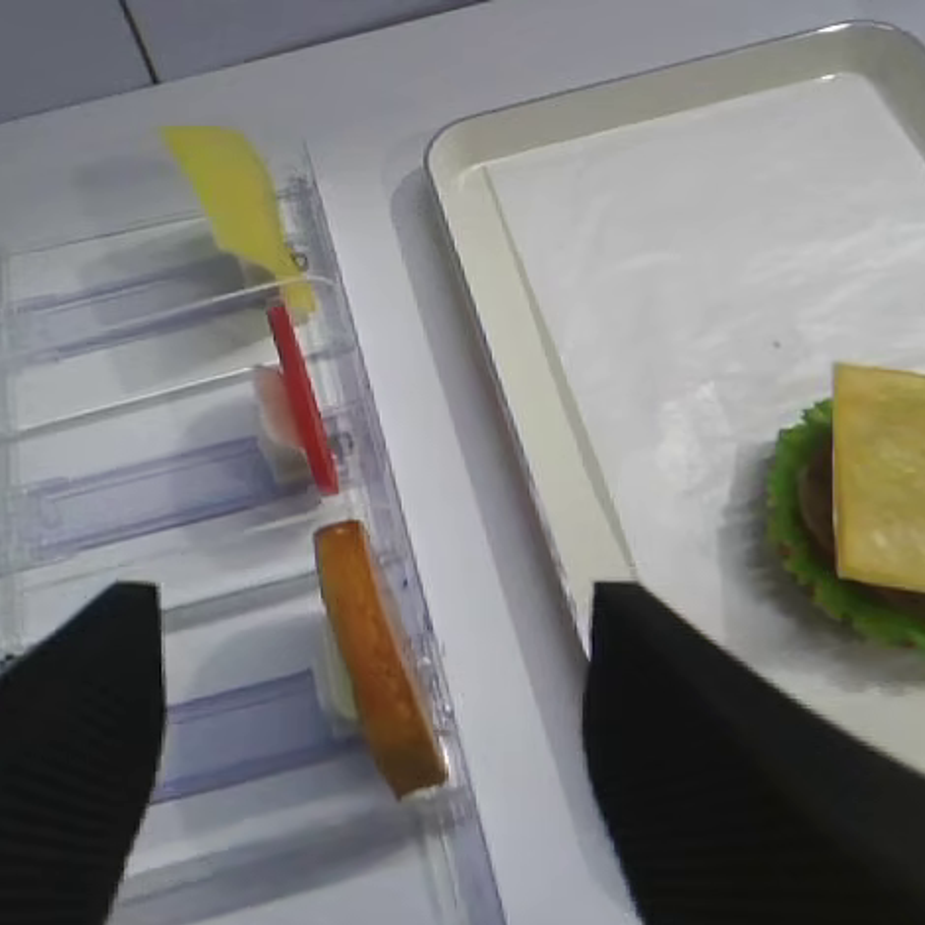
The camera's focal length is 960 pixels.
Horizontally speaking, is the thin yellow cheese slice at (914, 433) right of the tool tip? Yes.
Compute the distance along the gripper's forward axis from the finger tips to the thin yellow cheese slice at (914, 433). 22.9cm.
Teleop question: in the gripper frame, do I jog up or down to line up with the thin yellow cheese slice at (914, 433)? Down.
